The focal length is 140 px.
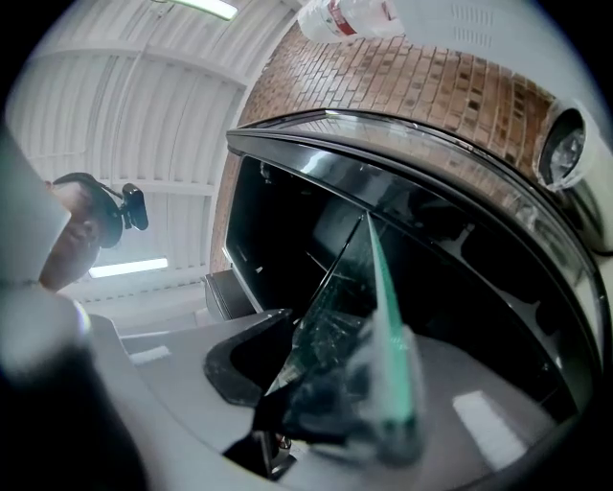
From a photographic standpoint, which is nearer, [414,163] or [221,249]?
[414,163]

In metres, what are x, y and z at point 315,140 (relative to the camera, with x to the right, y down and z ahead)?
(0.008, -0.097, 0.122)

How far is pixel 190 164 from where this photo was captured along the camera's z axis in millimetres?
1443

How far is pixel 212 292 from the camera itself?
25.43 inches

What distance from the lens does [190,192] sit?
156.4 centimetres

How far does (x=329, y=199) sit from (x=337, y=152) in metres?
0.438

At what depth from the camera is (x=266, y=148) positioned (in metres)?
0.192

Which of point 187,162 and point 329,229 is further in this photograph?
point 187,162

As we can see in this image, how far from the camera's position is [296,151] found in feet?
0.493

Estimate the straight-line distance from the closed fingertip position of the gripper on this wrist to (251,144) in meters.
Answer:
0.272

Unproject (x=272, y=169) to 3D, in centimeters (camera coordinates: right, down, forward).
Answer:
(-8.9, -18.3, 34.0)

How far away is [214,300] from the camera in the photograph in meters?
0.636

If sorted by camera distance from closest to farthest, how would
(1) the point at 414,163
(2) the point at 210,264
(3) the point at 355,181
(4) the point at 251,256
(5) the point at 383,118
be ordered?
1. (1) the point at 414,163
2. (3) the point at 355,181
3. (5) the point at 383,118
4. (4) the point at 251,256
5. (2) the point at 210,264

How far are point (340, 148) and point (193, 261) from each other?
2982 mm

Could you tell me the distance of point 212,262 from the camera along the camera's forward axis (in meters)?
1.882

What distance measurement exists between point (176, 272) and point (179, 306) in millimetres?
638

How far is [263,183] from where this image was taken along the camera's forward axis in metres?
0.399

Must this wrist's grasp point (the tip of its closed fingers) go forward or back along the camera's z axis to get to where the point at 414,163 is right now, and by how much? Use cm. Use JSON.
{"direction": "back", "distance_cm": 3.1}

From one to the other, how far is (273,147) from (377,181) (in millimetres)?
152

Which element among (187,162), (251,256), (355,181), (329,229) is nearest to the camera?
(355,181)

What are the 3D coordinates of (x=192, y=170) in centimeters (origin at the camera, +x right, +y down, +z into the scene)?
(-152.8, -95.0, 151.1)

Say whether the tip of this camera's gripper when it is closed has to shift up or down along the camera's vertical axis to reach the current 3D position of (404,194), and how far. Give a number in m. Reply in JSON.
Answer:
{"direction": "up", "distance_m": 0.087}

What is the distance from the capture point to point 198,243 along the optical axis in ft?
6.916

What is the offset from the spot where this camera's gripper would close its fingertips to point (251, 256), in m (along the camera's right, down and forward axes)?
(-0.185, -0.002, 0.366)

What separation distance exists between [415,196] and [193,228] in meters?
2.629

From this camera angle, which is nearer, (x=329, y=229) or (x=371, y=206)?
(x=371, y=206)

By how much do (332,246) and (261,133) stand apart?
1.447 ft
